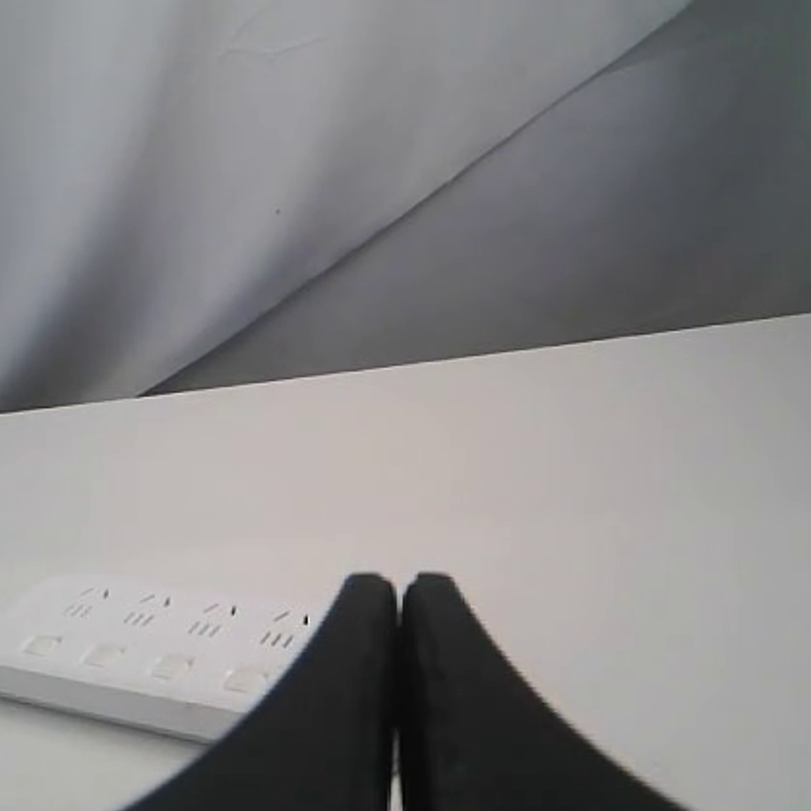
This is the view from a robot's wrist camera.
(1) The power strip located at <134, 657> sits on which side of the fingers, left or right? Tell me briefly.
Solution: I'd say left.
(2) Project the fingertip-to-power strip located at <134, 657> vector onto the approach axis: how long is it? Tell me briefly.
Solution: Around 274 mm to go.
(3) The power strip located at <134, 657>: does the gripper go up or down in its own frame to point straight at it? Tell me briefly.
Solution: Go down.
